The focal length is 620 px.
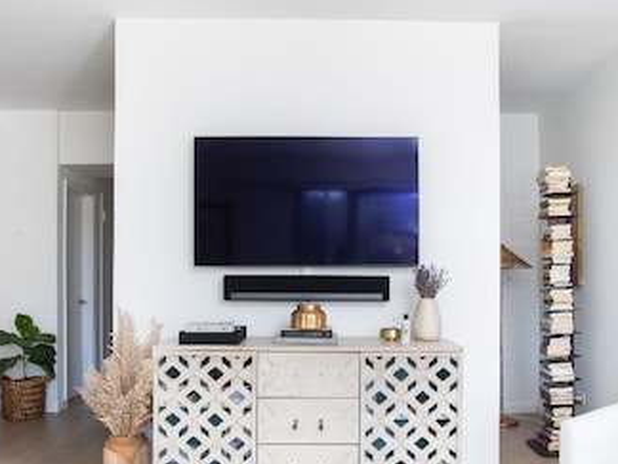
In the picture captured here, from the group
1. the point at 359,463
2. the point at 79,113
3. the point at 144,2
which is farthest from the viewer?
the point at 79,113

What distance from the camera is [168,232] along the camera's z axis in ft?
10.7

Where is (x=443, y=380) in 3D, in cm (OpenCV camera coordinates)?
(61, 68, 275)

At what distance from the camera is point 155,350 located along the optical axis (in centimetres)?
276

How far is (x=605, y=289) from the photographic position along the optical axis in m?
3.88

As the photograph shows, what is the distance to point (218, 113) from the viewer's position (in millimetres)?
3308

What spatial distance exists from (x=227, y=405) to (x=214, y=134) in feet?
4.59

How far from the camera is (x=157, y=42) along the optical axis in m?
3.34

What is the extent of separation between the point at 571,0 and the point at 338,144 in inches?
51.7

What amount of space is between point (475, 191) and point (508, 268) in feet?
4.88

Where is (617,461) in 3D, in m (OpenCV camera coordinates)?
(1.18, 0.88, 2.30)

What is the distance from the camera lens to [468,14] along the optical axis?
10.7 feet

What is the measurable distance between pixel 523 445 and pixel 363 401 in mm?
1849

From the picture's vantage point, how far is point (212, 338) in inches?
110

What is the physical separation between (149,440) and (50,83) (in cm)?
263

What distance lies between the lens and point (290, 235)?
3.19 metres

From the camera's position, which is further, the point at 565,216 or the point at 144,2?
the point at 565,216

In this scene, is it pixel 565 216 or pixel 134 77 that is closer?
pixel 134 77

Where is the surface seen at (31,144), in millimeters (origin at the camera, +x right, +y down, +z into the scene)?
(-2266, -697, 5226)

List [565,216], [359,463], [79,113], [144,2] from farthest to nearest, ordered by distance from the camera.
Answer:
[79,113], [565,216], [144,2], [359,463]

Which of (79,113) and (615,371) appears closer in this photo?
(615,371)

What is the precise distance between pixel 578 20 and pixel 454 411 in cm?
214

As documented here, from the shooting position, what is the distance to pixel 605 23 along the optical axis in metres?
3.41
